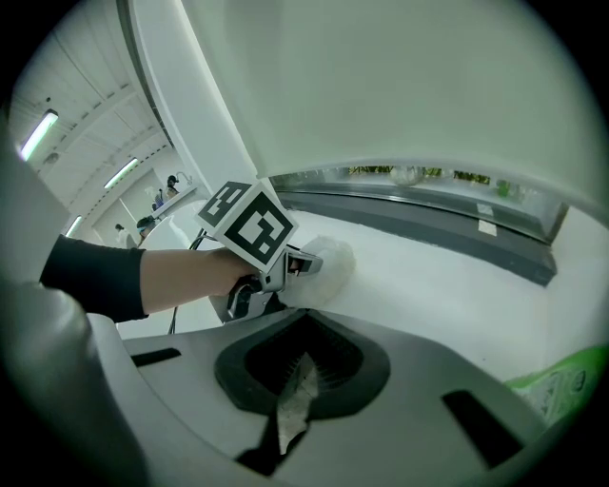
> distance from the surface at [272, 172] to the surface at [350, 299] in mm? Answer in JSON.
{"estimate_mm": 376}
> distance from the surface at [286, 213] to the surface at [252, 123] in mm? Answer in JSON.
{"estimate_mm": 334}
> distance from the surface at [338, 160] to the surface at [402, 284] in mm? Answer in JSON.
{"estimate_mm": 243}
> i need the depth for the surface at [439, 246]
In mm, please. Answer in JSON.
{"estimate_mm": 238}
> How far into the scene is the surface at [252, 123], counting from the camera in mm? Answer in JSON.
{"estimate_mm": 293}
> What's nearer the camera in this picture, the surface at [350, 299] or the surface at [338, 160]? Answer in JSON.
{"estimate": "surface at [338, 160]"}
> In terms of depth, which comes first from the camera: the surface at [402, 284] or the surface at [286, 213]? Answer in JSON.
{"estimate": "surface at [286, 213]"}
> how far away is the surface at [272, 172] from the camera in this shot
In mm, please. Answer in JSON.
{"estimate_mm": 381}
